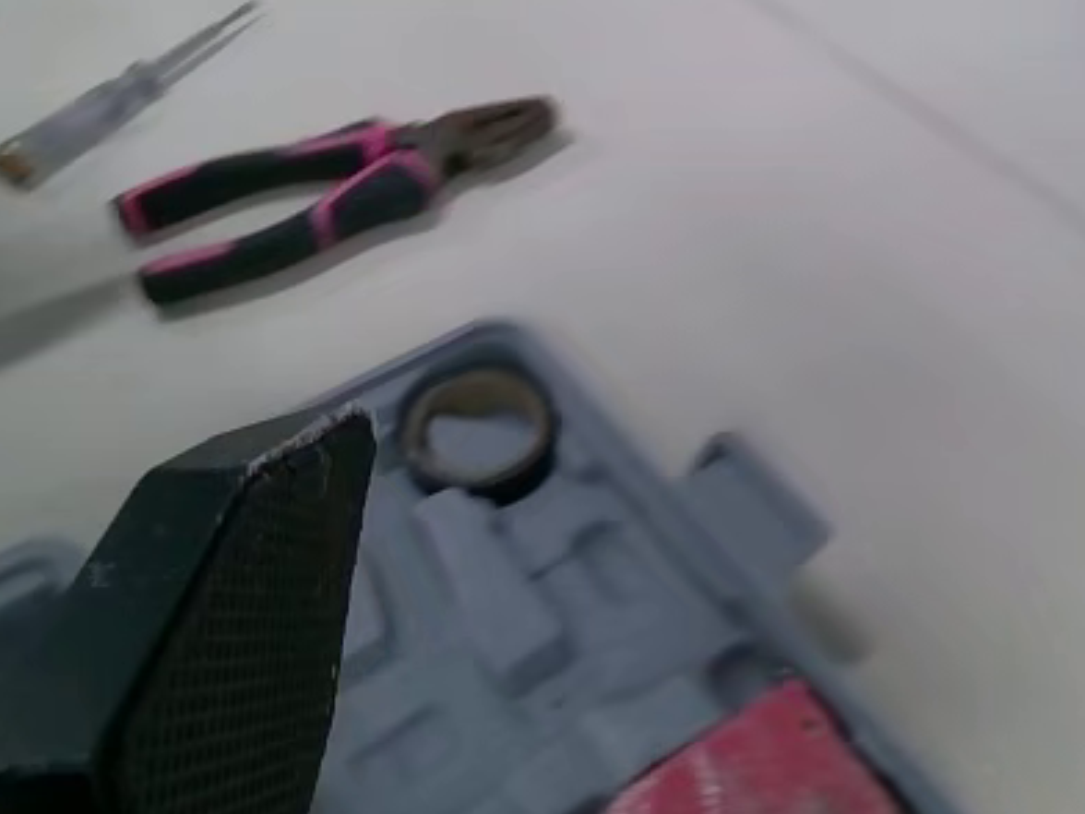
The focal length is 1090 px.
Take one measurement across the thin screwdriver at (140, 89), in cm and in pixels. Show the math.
Real span ≈ 11.6 cm
Edge pixels: (0, 176), (252, 21)
Span in the image = √((252 - 0)² + (176 - 21)²) = 296 px
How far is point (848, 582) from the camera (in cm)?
27.2
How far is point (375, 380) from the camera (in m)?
0.302
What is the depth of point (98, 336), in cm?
33.4
